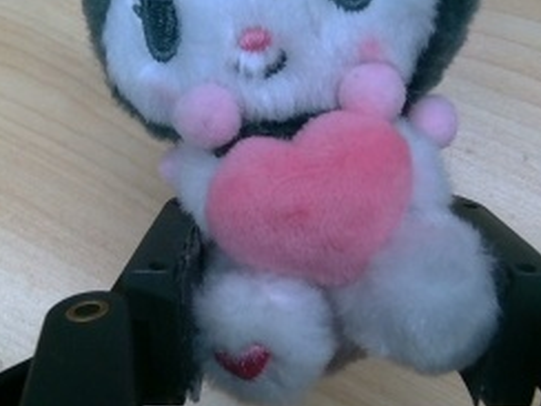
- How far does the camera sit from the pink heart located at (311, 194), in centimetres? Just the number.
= 7
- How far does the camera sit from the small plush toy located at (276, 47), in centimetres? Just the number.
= 7
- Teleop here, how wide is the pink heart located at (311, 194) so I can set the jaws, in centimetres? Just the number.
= 3
